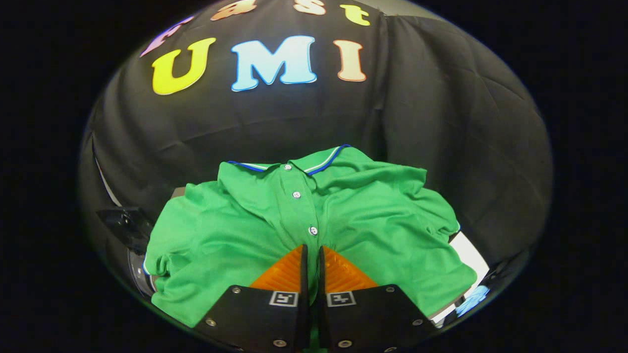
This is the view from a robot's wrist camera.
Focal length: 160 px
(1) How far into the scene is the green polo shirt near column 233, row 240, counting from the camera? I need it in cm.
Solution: About 13.6 centimeters
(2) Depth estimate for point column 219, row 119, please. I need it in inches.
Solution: About 21.8 inches
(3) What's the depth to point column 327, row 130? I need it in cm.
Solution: About 74.1 centimeters
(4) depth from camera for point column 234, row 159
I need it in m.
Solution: About 0.662 meters
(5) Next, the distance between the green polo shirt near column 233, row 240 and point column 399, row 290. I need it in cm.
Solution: About 14.9 centimeters
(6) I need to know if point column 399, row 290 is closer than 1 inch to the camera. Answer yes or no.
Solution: No
